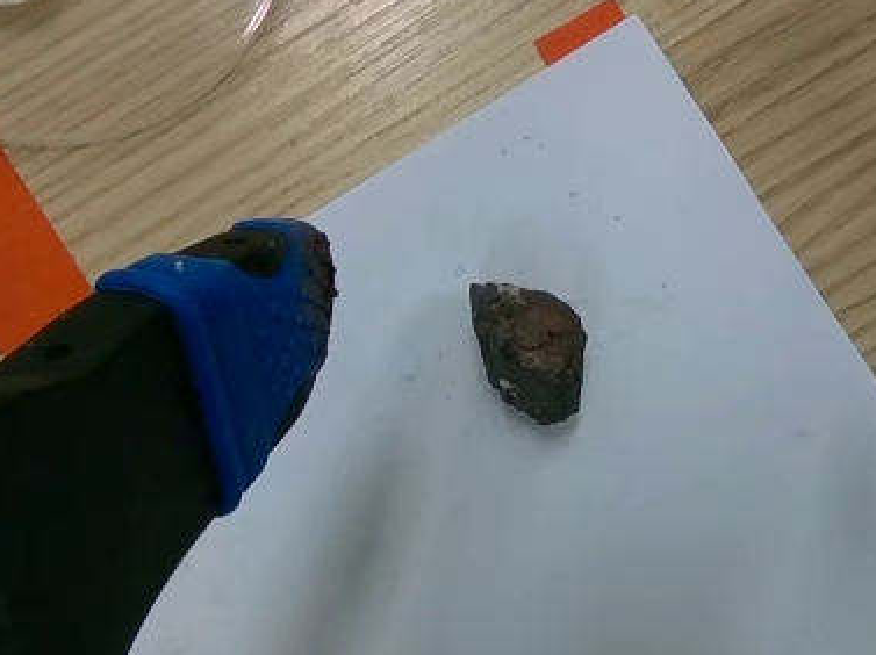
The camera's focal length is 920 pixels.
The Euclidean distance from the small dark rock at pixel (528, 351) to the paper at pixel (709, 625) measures 7 centimeters.
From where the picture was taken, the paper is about 18 centimeters away.
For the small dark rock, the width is 2 centimeters.
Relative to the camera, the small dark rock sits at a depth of 16 centimeters.
